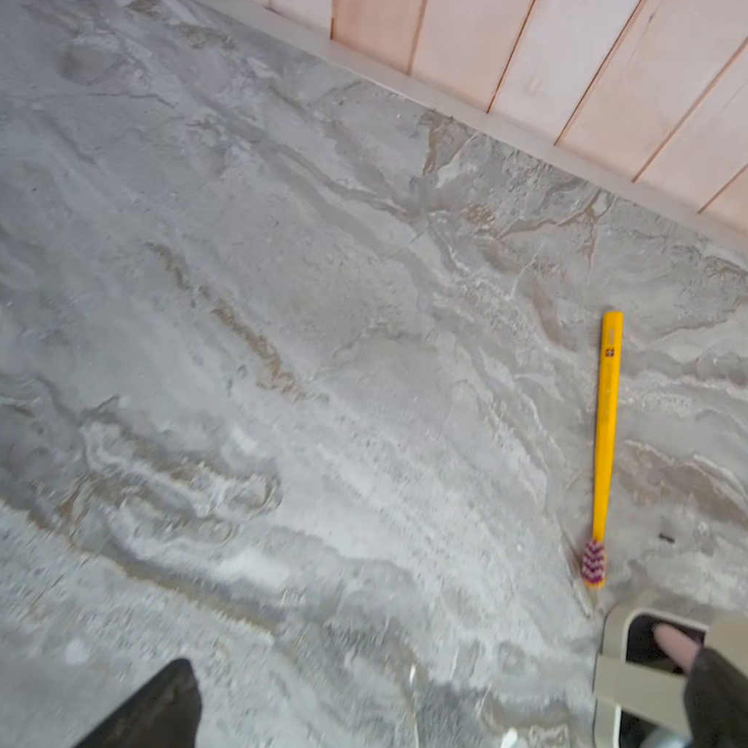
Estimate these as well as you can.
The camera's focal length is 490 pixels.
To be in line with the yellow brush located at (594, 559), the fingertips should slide 8.9 cm to the right.
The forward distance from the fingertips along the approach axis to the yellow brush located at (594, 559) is 15.3 cm.
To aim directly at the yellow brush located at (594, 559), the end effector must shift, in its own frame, down.
